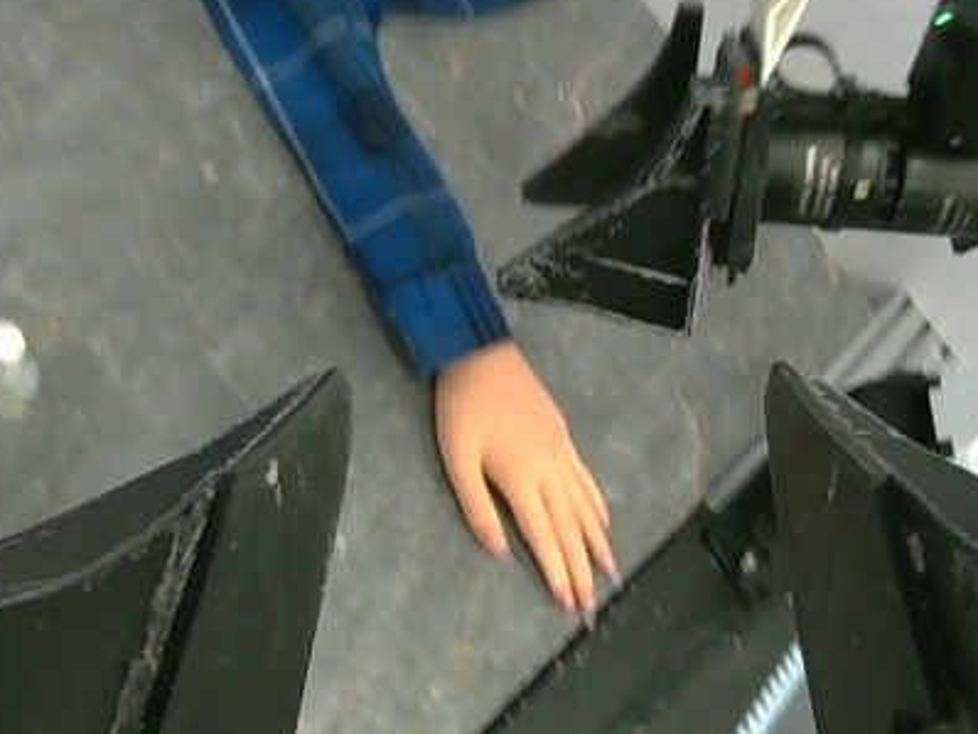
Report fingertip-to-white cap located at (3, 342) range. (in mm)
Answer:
356mm
